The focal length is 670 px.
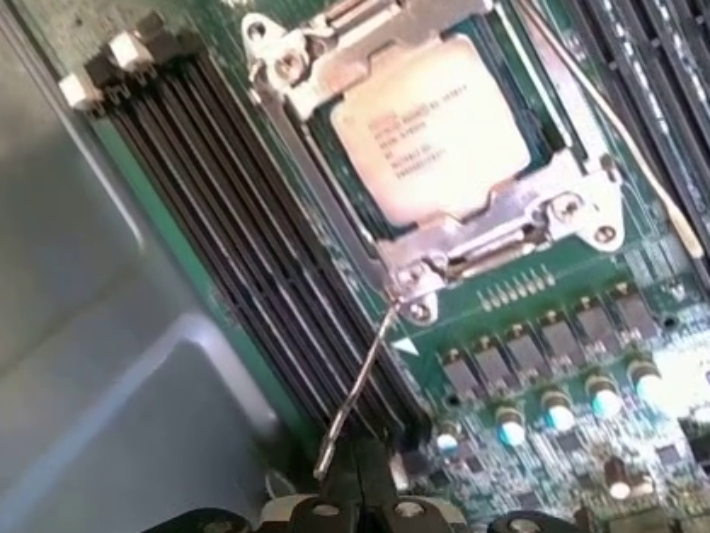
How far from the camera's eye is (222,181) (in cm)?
20.0

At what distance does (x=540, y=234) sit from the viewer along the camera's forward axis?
18.4cm

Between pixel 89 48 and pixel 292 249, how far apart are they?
8.6 cm

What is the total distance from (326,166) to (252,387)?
8.5 centimetres

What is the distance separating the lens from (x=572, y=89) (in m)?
0.172

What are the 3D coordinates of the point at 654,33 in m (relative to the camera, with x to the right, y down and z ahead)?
(0.071, -0.056, 0.164)

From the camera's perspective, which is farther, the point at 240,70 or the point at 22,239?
the point at 240,70

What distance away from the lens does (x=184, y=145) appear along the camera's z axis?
19.6cm

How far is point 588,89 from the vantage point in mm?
172

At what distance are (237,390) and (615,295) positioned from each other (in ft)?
0.397

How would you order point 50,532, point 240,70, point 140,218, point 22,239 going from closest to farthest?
1. point 50,532
2. point 22,239
3. point 240,70
4. point 140,218

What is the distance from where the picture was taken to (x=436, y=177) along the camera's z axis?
182 millimetres

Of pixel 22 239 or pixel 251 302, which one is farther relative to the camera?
pixel 251 302

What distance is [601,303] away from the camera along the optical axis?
19.0cm

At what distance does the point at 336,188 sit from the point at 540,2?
2.76 inches

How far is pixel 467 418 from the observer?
217mm

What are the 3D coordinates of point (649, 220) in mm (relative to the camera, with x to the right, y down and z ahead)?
(78, -12, 183)
